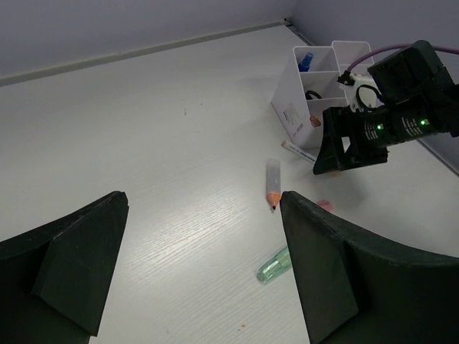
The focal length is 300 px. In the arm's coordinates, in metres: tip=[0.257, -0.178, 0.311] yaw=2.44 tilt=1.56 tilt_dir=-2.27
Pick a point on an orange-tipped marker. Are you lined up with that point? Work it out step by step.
Orange-tipped marker: at (273, 180)
Where the gripper would land, going straight down: (165, 320)
Gap right in the picture ≈ 0.168 m
Gap up in the picture ≈ 0.231 m
Picture right, in the arm's axes = (cos(yaw), sin(yaw)) = (cos(2.44), sin(2.44)) = (-0.764, 0.645)
Picture up, in the arm's axes = (-sin(yaw), cos(yaw)) = (-0.645, -0.764)
Move = gap right × picture right + gap up × picture up = 0.168 × (-0.764, 0.645) + 0.231 × (-0.645, -0.764) = (-0.277, -0.068) m
Target = tip + move = (0.257, -0.178) + (-0.277, -0.068) = (-0.020, -0.246) m
Length of the move = √((-0.277)² + (-0.068)²) = 0.285 m
Lined up (within 0.02 m)? 0.285 ≥ 0.02, so no
